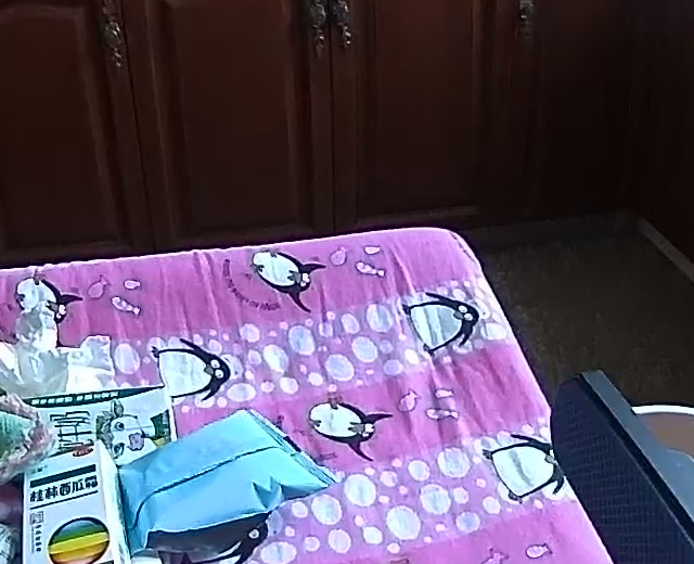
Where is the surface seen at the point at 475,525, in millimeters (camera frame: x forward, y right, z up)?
(374, 78, -145)

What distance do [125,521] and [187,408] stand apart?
0.134 meters

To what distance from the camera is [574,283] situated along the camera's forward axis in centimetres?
151.9

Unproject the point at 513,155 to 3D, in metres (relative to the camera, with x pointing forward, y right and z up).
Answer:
(1.502, 0.390, 0.282)

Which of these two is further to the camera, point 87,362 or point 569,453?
point 87,362

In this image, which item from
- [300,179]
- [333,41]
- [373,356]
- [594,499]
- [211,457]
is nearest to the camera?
[594,499]

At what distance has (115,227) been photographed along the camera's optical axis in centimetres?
139.4

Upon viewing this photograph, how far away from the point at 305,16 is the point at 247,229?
0.484m

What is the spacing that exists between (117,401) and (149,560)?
10.5 cm

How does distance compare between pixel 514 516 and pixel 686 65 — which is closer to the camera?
pixel 514 516

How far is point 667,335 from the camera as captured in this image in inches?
52.53

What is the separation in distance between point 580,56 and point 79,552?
1434 millimetres

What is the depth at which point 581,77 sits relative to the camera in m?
1.426

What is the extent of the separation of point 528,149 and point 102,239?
990mm

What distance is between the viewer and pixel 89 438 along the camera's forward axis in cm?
38.4

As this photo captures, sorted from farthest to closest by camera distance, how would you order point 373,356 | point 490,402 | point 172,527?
1. point 373,356
2. point 490,402
3. point 172,527

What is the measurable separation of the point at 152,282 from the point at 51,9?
34.87 inches

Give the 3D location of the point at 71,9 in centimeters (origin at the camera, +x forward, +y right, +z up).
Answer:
(111.9, -52.1, 51.3)

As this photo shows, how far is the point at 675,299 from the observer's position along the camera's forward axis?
4.688 feet

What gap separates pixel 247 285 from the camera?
52.1 cm

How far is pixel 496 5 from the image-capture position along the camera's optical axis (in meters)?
1.291

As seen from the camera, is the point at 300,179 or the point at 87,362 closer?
the point at 87,362

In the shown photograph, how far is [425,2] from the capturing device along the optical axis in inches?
49.65
